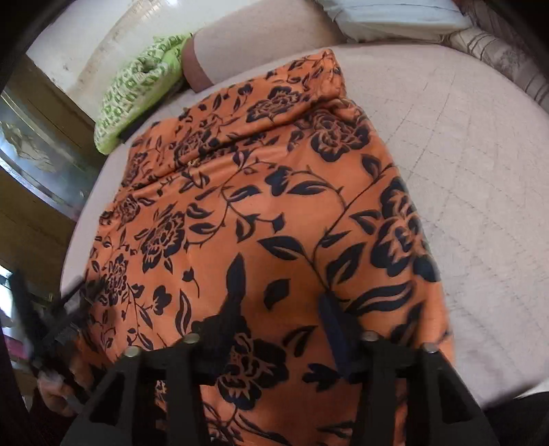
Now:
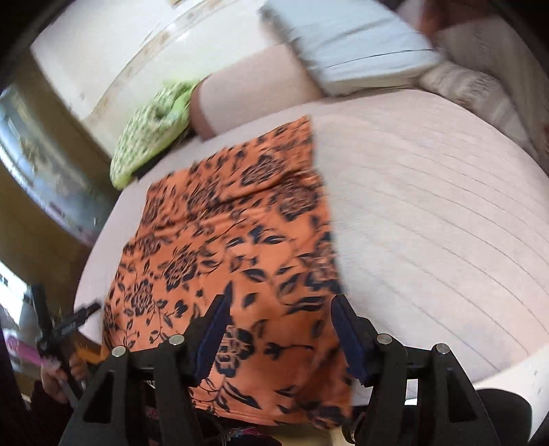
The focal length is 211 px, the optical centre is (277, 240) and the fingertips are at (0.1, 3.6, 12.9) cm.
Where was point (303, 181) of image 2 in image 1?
[339, 112]
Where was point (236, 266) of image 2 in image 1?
[247, 231]
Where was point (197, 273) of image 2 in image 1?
[184, 244]
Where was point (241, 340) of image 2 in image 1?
[262, 359]
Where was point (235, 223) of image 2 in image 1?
[242, 168]
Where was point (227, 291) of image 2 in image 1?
[233, 274]
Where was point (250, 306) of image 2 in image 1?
[279, 304]
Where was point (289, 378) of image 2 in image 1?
[343, 413]
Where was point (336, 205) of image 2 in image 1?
[391, 144]
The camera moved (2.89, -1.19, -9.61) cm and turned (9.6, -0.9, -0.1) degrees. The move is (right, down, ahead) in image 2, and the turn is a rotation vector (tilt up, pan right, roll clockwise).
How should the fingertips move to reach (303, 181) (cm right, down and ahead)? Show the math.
In image 1: (339, 112)
Lens distortion: too large to triangulate
Estimated depth ~ 28.2 cm
Right of the camera ~ 3.5 cm
Down from the camera ~ -8.2 cm
From the fingertips = (right, down, depth) - fingertips = (3.5, -8.2, 28.2) - (0.1, 3.6, 12.9) = (3.4, -11.8, 15.3) cm
Between the fingers? no
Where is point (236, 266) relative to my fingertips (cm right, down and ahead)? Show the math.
In image 1: (247, 231)
Lens distortion: small
With the camera's turn undone = (247, 231) rotated by (-9.6, 0.9, 0.1) degrees = (250, 266)
Disparity in x = 250 - 236 = 14 px
Pixels from centre = 250 - 277 = -27 px
Depth = (focal length * move right - pixels from centre * move ahead) / disparity = (211 * 2.89 - (-27) * (-9.61)) / 14 = (609.79 - 259.47) / 14 = 350.32 / 14 = 25.0 cm
Right of the camera ~ -5.0 cm
Down from the camera ~ 3.0 cm
From the fingertips = (right, down, depth) - fingertips = (-5.0, 3.0, 25.0) - (0.1, 3.6, 12.9) = (-5.1, -0.6, 12.1) cm
Between the fingers? no
